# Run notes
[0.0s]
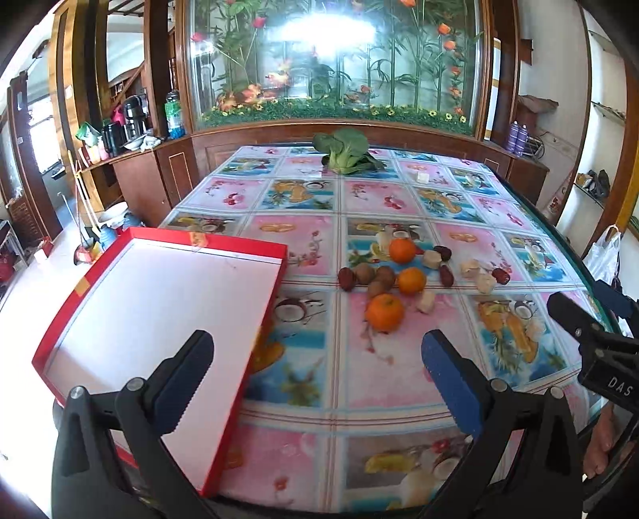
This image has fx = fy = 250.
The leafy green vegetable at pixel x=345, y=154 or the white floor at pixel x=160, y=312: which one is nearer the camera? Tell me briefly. The white floor, I think.
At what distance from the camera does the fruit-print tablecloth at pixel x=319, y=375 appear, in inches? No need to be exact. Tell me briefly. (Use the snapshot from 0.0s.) 7 inches.
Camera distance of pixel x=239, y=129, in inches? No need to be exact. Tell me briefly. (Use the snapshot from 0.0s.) Roughly 47 inches from the viewpoint.
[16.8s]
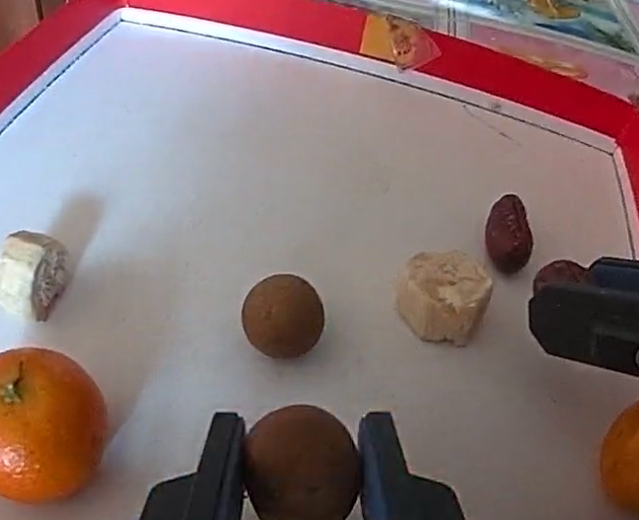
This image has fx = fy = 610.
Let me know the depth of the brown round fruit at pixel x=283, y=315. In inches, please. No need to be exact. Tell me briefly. Approximately 6 inches.
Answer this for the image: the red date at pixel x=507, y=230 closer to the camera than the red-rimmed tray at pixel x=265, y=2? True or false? True
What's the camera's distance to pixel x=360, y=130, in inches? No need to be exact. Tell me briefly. Estimated at 9 inches.
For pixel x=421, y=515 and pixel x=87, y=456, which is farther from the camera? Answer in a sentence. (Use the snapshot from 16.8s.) Pixel x=87, y=456, it's more distant.
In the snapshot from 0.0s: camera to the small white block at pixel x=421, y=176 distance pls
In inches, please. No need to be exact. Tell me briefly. About 19 inches from the camera.
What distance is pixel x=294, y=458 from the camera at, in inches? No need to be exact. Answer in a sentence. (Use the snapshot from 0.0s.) I'd say 5 inches.
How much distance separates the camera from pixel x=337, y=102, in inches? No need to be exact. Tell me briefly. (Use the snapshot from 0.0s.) 46 inches, roughly.
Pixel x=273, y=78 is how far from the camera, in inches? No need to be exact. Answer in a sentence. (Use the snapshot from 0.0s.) Its depth is about 41 inches.
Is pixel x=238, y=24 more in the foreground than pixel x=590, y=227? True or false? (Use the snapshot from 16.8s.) False
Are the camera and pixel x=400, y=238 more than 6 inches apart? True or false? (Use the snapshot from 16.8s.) True
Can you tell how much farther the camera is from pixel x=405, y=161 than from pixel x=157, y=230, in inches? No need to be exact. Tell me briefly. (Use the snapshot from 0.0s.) Approximately 11 inches.
